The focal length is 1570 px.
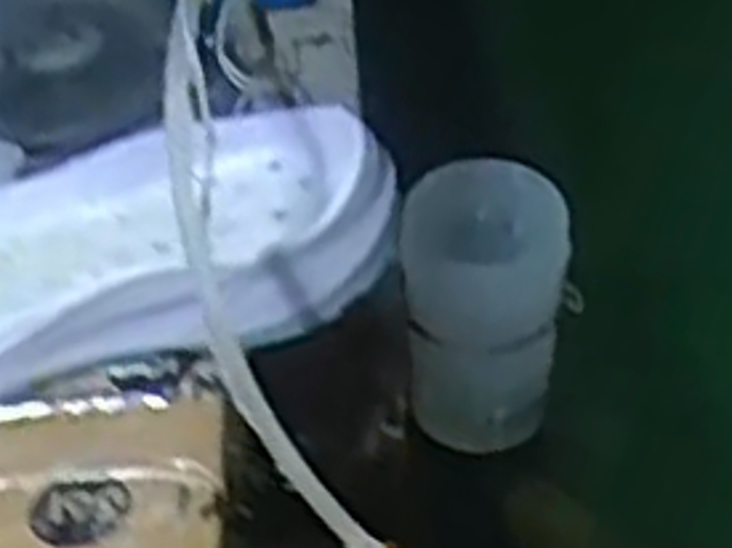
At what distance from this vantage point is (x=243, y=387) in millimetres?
478

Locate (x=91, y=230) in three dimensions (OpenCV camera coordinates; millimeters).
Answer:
(-105, -17, 599)

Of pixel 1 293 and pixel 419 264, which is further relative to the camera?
pixel 419 264

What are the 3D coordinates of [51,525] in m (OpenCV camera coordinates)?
(-0.105, 0.084, 0.520)

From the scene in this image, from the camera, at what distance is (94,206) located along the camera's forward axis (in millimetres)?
603

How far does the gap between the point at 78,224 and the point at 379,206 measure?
0.392 ft

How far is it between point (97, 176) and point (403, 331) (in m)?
0.182

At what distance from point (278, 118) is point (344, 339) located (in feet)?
0.562

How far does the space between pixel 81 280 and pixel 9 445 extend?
0.229 feet

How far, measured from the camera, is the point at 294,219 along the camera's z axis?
1.912 feet

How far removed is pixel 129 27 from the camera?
71.9cm

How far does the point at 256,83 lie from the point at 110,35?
5.50 inches

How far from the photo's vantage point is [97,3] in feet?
2.323

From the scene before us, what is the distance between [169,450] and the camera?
0.546 m

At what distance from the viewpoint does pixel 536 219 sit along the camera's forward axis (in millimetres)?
741

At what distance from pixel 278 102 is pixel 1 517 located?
0.659ft

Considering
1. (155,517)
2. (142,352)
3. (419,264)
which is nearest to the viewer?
(155,517)

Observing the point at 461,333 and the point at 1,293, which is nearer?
the point at 1,293

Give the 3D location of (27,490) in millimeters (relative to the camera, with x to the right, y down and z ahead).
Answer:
(-115, 74, 529)

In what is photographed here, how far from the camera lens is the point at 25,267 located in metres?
0.594

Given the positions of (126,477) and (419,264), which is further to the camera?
(419,264)

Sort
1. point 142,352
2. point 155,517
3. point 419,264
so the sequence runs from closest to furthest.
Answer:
point 155,517
point 142,352
point 419,264

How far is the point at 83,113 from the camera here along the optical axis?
0.745 meters
